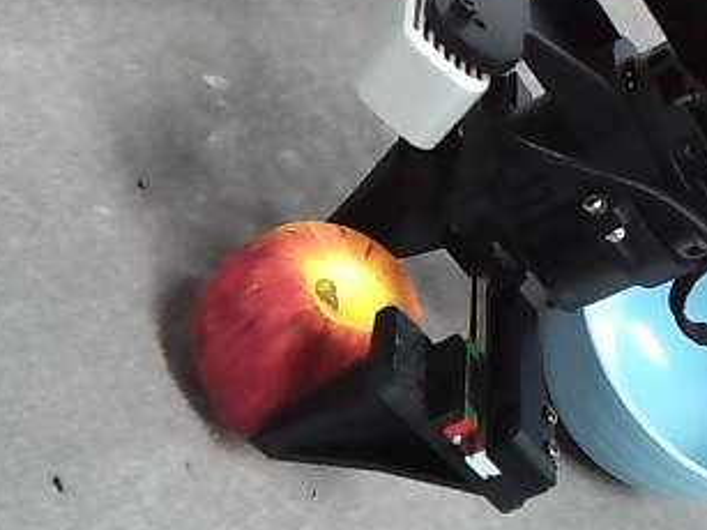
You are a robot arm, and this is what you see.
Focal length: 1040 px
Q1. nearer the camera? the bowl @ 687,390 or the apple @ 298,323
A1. the apple

